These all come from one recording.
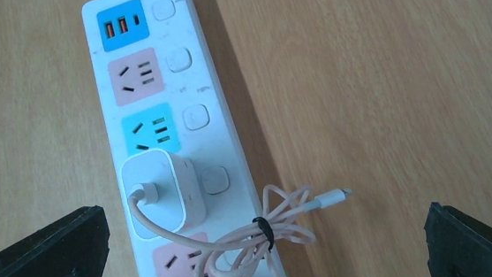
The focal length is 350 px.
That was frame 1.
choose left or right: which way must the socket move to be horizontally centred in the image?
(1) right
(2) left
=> 1
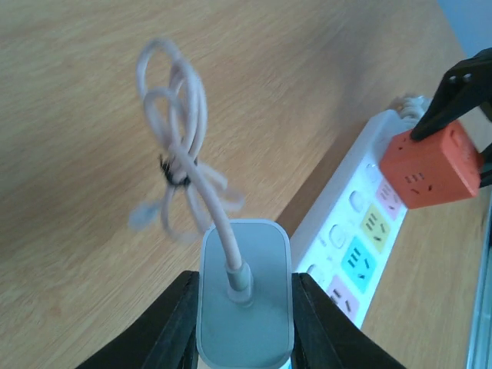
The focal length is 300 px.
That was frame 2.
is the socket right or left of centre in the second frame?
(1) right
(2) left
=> 1
